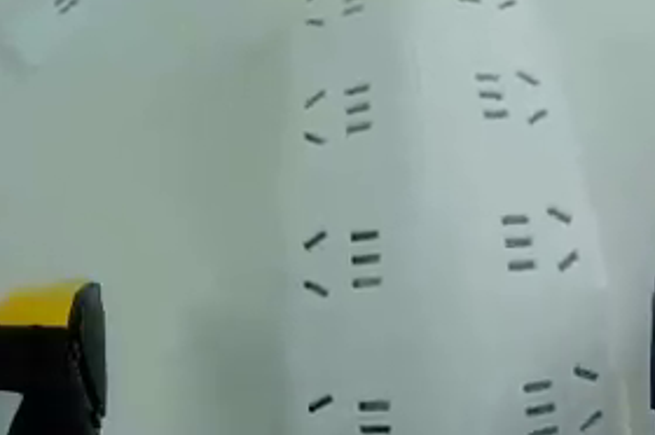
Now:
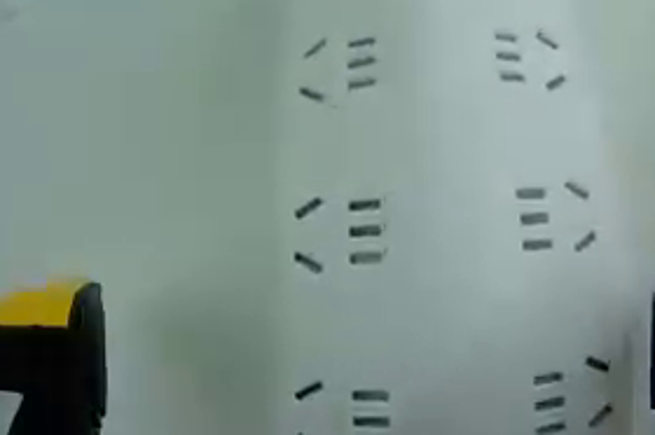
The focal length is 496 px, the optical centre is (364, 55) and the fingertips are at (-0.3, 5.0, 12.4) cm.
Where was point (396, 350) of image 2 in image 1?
[396, 365]
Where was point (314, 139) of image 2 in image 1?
[316, 178]
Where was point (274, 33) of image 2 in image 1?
[277, 85]
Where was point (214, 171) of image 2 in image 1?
[224, 210]
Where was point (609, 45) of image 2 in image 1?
[590, 77]
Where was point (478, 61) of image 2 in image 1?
[462, 101]
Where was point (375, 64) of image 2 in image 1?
[370, 109]
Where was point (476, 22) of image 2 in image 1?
[459, 65]
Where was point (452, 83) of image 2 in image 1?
[438, 122]
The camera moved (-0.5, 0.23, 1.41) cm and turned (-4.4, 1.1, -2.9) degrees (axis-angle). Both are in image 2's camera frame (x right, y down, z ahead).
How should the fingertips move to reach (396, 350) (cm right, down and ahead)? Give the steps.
In image 1: (396, 365)
Lens distortion: too large to triangulate
Estimated depth ≈ 9.5 cm
Right of the camera ≈ 0.7 cm
Down from the camera ≈ 6.5 cm
From the fingertips = (right, down, depth) - fingertips = (0.7, 6.5, 9.5) - (-0.3, 5.0, 12.4) = (1.0, 1.5, -2.9) cm
Is that point where the fingertips would close? maybe
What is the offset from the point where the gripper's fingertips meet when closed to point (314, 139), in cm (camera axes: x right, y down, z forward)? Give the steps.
In image 1: (316, 178)
Lens distortion: too large to triangulate
Estimated depth ≈ 13.0 cm
Right of the camera = (x - centre x) * depth / focal length = (314 - 364) * 13.0 / 496 = -1.3 cm
Down from the camera = (y - centre y) * depth / focal length = (139 - 55) * 13.0 / 496 = 2.2 cm
From the fingertips = (right, down, depth) - fingertips = (-1.3, 2.2, 13.0) - (-0.3, 5.0, 12.4) = (-1.0, -2.8, 0.6) cm
Is that point where the fingertips would close? no
